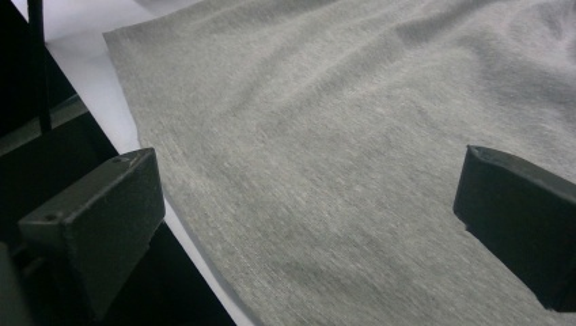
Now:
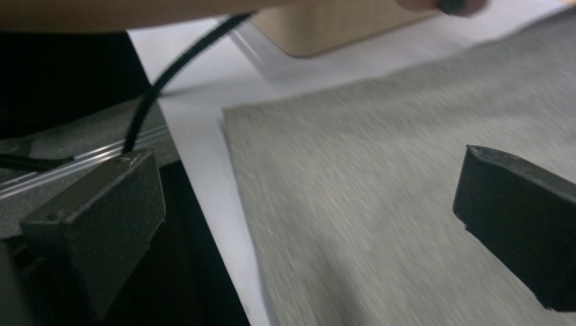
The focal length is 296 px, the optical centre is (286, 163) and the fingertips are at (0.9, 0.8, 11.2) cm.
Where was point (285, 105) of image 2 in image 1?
[163, 22]
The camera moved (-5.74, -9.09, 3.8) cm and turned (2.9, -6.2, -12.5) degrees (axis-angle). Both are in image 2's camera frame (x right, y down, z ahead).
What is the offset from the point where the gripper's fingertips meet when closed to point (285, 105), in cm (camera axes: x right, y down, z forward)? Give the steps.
Match in image 1: (163, 22)
Lens distortion: small
With the camera's turn undone = (163, 22) rotated by (-2.9, 6.2, 12.5) degrees = (231, 26)
Parallax in y = 26 - 105 = -79 px
Pixels from centre = 26 - 163 = -137 px
Depth = (focal length * move down - pixels from centre * move ahead) / parallax = (296 * (-9.09) - (-137) * 3.8) / (-79) = (-2690.64 - (-520.6)) / (-79) = -2170.04 / (-79) = 27.5 cm
Right of the camera = (x - centre x) * depth / focal length = (285 - 286) * 27.5 / 296 = -0.1 cm
Down from the camera = (y - centre y) * depth / focal length = (105 - 163) * 27.5 / 296 = -5.4 cm
Offset = (right, down, depth) - fingertips = (-0.1, -5.4, 27.5) - (0.9, 0.8, 11.2) = (-1.0, -6.2, 16.3) cm
Between the fingers? no
